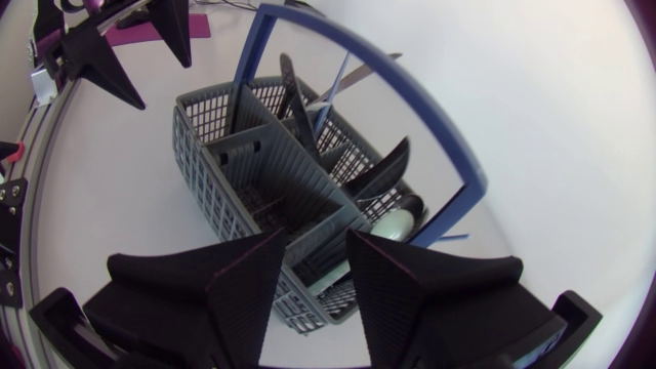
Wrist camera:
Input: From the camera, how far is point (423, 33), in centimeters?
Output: 58.9 centimeters
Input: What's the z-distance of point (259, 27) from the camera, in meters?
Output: 0.174 meters
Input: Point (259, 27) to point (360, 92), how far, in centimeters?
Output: 45.4 centimeters
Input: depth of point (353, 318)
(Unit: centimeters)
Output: 23.1 centimeters
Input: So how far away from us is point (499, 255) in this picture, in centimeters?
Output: 41.5 centimeters
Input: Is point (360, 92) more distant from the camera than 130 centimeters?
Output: no
